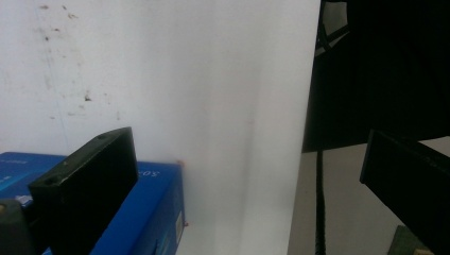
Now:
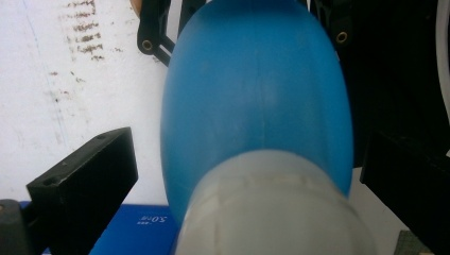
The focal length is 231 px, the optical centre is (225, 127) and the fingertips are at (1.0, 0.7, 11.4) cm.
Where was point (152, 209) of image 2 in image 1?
[144, 165]
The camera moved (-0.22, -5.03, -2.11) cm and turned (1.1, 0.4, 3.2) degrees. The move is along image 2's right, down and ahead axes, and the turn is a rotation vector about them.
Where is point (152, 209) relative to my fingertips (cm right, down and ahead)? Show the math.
Same point in image 1: (144, 165)
Lens distortion: small
With the camera's turn undone = (144, 165) rotated by (-1.1, -0.4, -3.2) degrees = (144, 174)
Disparity in y = 174 − 209 = -35 px
Pixels from centre = 174 − 127 = 47 px
Depth = (focal length × move down − pixels from centre × move ahead) / disparity = (231 × (-5.03) − 47 × (-2.11)) / (-35) = (-1161.93 − (-99.17)) / (-35) = -1062.76 / (-35) = 30.4 cm
Right of the camera = (x − centre x) × depth / focal length = (152 − 225) × 30.4 / 231 = -9.6 cm
Down from the camera = (y − centre y) × depth / focal length = (209 − 127) × 30.4 / 231 = 10.8 cm
From the fingertips = (right, down, depth) − fingertips = (-9.6, 10.8, 30.4) − (1.0, 0.7, 11.4) = (-10.6, 10.1, 19.0) cm
Is that point where the fingertips would close? no
